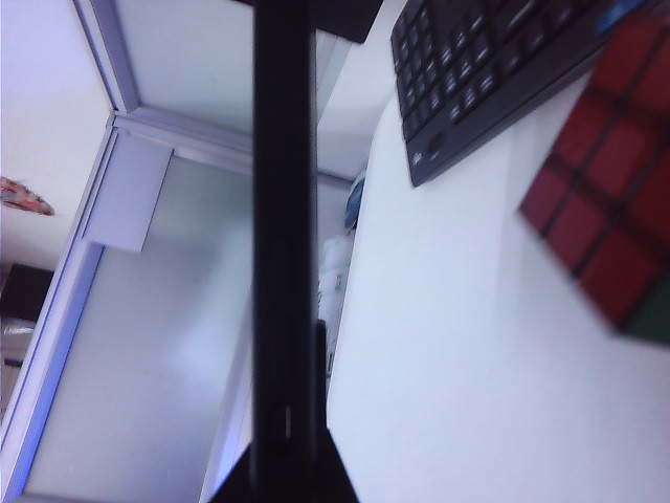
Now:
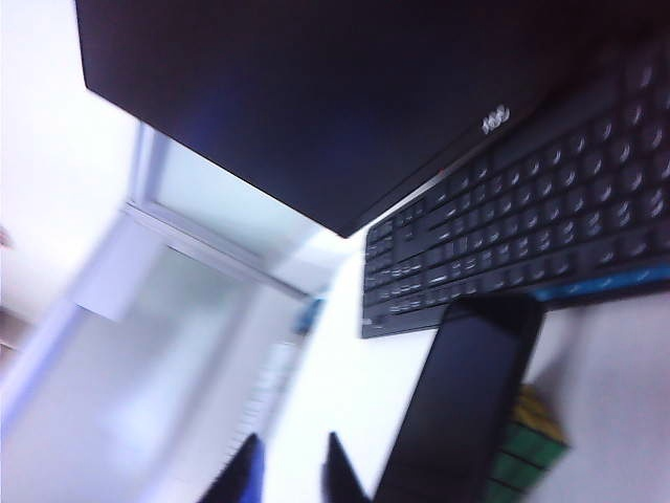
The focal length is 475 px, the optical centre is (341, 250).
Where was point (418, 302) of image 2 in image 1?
[489, 77]
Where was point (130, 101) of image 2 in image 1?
out of view
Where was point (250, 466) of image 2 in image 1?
on the gripper
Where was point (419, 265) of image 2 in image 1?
[480, 17]
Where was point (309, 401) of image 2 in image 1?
[368, 290]
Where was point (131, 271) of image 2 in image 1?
[140, 194]
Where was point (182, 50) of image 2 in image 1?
out of view
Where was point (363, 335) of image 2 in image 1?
[414, 182]
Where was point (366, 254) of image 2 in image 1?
[396, 63]
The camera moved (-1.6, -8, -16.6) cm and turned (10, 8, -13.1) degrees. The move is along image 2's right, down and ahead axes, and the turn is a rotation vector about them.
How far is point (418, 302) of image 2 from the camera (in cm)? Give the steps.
Match in image 1: (489, 77)
Lens distortion: small
Corrected for the turn = (489, 77) rotated by (-10, -8, 13.1) degrees = (438, 197)
Shift in y = 197 − 302 = -105 px
Pixels from centre = 197 − 250 = -53 px
Depth = (focal length × move down − pixels from centre × move ahead) ÷ shift = (475 × (-8) − (-53) × (-16.6)) ÷ (-105) = (-3800 − 879.8) ÷ (-105) = -4679.8 ÷ (-105) = 44.6 cm
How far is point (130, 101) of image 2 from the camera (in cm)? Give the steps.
Match in image 1: out of view, so can't triangulate
Depth ≈ 47.7 cm
